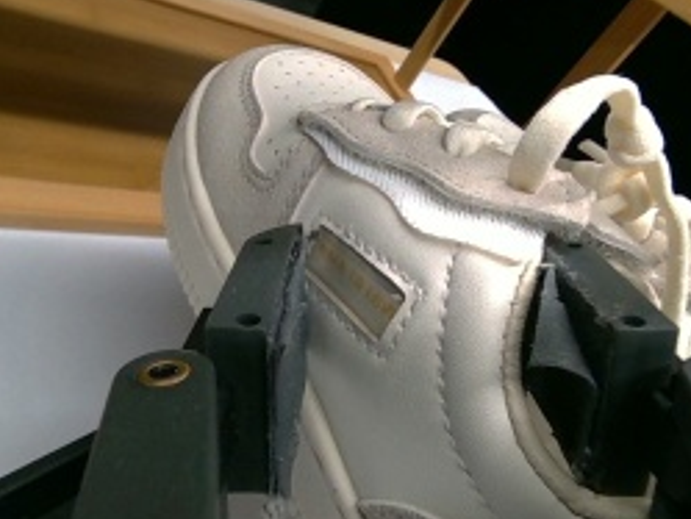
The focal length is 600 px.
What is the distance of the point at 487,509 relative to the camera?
0.266ft

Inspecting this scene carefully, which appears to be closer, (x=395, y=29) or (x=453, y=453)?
(x=453, y=453)

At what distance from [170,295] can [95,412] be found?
2.46 inches

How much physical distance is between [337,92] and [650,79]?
1182mm

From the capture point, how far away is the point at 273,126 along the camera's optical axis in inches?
5.02

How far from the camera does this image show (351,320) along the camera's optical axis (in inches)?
3.77

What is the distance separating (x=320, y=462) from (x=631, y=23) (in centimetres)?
33.9

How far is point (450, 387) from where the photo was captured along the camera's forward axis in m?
0.087

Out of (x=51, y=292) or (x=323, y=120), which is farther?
(x=51, y=292)

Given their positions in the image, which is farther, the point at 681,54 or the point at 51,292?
the point at 681,54

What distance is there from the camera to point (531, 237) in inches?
3.73

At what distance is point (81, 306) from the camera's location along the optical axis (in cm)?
23.2

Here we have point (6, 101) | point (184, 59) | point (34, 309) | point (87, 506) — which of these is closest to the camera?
point (87, 506)

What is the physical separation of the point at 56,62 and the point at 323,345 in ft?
0.937

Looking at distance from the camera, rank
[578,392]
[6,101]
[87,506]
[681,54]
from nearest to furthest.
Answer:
[87,506], [578,392], [6,101], [681,54]

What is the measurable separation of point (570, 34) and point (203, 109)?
1.365 metres

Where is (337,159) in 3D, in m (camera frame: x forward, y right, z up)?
(0.107, -0.001, 0.018)

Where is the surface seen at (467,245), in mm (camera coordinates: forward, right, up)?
(93, 19, 2)

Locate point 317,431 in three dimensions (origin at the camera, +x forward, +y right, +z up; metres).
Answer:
(0.095, -0.004, -0.027)

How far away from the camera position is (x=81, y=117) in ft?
0.966

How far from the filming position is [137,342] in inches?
9.21

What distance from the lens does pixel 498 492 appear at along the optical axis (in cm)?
8.1
